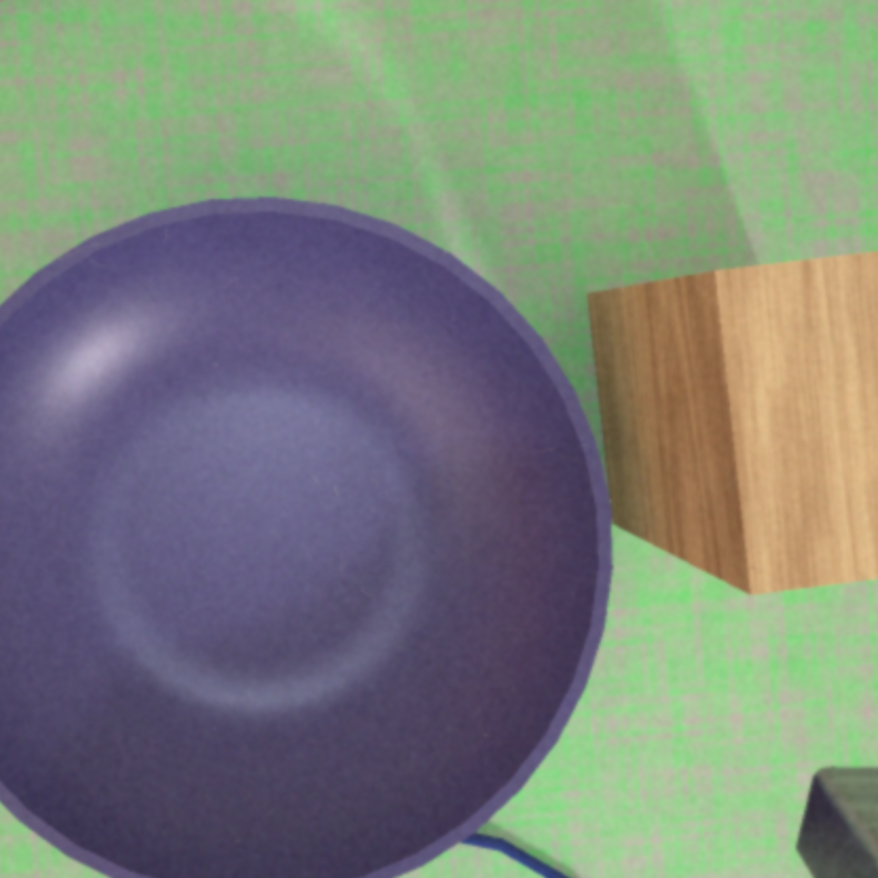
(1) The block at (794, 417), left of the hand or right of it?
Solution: right
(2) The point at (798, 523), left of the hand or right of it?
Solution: right
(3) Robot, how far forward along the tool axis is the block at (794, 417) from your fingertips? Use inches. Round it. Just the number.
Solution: 3
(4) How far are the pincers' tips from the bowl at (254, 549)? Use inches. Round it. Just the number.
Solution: 5
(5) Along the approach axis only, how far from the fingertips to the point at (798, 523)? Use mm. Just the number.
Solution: 65
